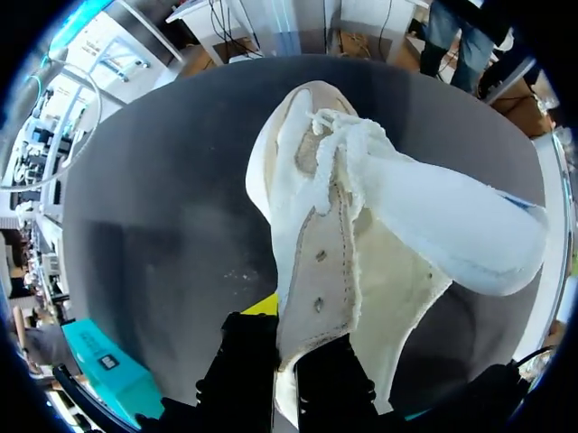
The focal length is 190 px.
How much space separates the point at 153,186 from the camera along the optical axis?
25.0 centimetres

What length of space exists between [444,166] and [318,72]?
0.728 ft

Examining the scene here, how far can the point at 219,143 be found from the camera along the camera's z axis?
232 millimetres

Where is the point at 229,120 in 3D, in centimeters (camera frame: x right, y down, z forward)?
(-8.0, -14.0, 23.2)

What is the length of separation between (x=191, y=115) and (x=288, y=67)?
0.553ft

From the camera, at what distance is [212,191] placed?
0.231 m

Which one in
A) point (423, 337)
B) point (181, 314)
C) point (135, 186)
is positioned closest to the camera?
point (423, 337)

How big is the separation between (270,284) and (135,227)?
256 millimetres

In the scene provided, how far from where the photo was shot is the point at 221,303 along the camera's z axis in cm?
22.5

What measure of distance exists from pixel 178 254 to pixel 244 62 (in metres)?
0.326

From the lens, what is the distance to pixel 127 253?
0.848 feet

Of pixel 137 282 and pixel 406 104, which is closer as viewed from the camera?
pixel 406 104

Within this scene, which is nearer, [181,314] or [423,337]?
[423,337]

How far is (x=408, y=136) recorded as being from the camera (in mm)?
194

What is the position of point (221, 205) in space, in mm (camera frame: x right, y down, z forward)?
(-82, -19, 228)

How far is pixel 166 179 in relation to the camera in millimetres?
246

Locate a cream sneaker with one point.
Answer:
[334, 253]

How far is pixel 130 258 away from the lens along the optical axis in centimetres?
25.7
